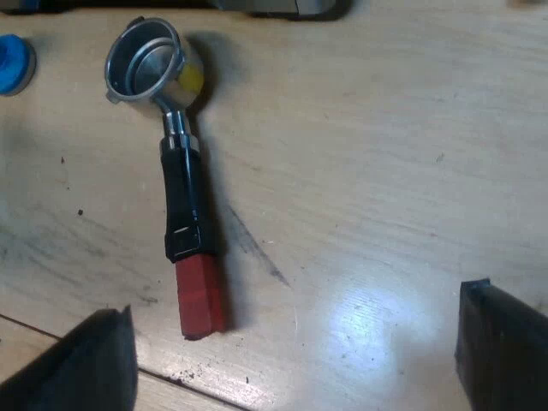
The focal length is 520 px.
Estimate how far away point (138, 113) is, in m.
0.383
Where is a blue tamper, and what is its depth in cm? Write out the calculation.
Location: (13, 64)
Endpoints: (18, 36), (18, 92)
Size in the image = 92 - 36 = 56 px
True size ≈ 4.6 cm
Depth = focal length · true size / size in the image = 520 · 4.6 / 56 = 42.7 cm
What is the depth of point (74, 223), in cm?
38.5
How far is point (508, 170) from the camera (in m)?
0.285
